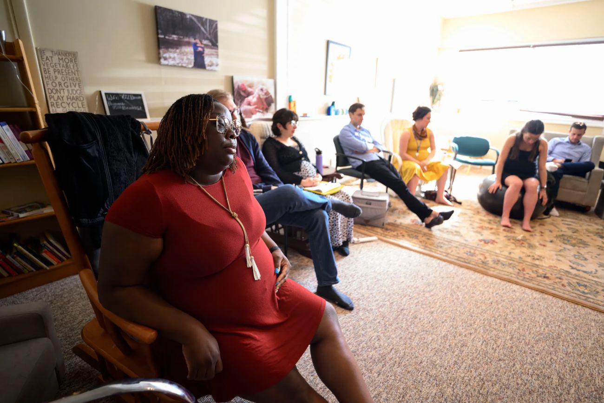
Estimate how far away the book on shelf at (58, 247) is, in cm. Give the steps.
Opposite edges: (45, 233), (67, 259)
Real size ≈ 23.5 cm
Size in the image = √((67 − 45)² + (259 − 233)²) = 34 px
Focal length ≈ 310 px
Distance from the camera = focal length × real size / size in the image = 310 × 23.5 / 34 = 214.3 cm
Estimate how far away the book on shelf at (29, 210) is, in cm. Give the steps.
Opposite edges: (0, 215), (50, 205)
Real size ≈ 33.9 cm
Size in the image = √((50 − 0)² + (215 − 205)²) = 51 px
Distance from the camera = focal length × real size / size in the image = 310 × 33.9 / 51 = 206.1 cm
